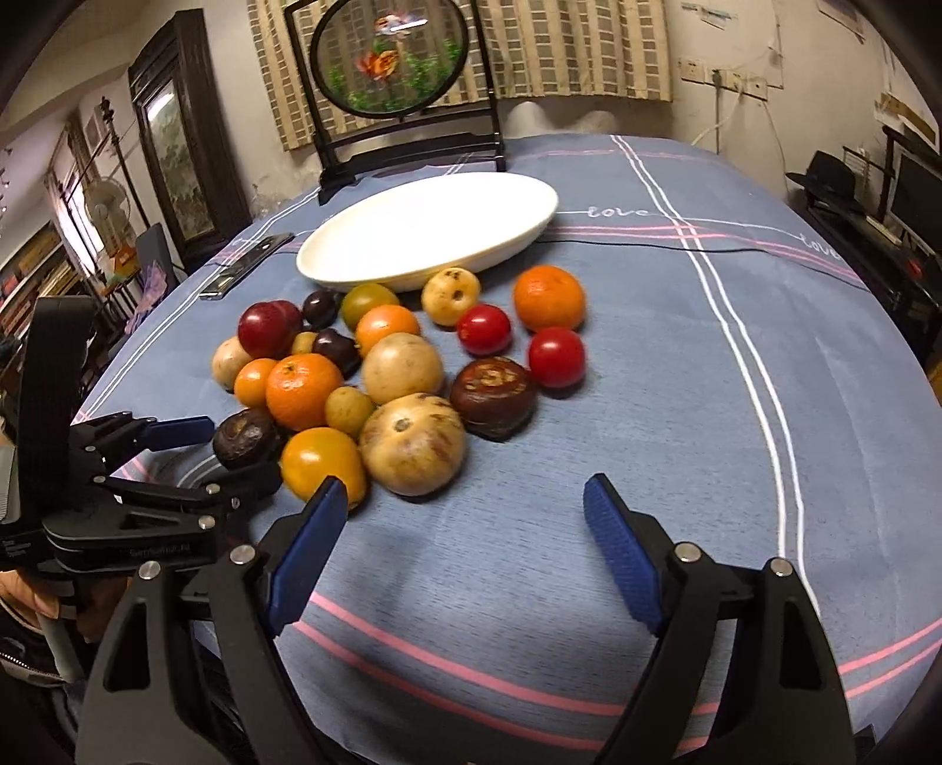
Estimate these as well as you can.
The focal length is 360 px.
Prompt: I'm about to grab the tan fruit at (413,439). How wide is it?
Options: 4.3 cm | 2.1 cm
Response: 4.3 cm

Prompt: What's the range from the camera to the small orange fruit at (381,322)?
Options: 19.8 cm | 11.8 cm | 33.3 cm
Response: 19.8 cm

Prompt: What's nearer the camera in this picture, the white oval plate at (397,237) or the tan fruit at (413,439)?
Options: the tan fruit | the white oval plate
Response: the tan fruit

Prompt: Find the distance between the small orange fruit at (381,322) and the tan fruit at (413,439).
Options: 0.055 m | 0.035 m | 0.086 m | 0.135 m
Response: 0.086 m

